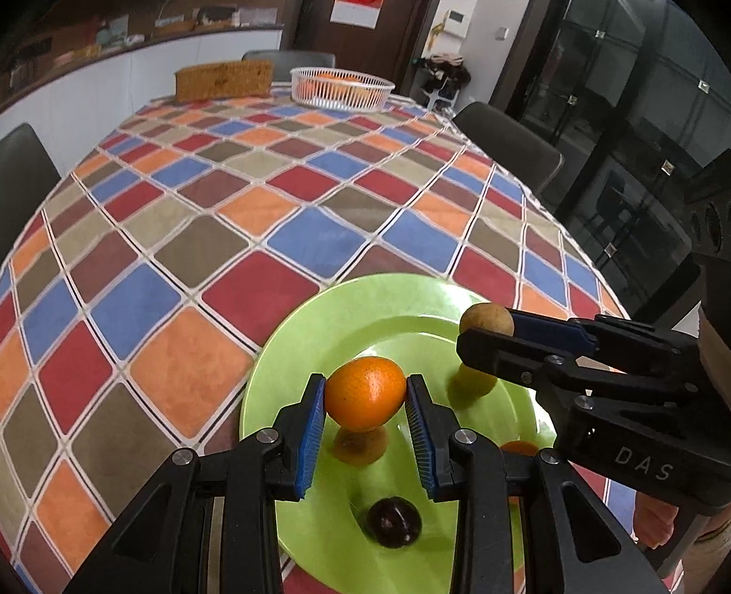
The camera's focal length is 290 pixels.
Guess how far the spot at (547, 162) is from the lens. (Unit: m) About 0.468 metres
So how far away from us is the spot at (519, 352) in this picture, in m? About 0.101 metres
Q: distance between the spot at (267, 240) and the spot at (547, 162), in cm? About 56.5 centimetres
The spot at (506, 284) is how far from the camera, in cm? About 27.4 centimetres
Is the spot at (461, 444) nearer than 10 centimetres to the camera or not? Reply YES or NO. YES
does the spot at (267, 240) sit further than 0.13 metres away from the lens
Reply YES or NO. YES
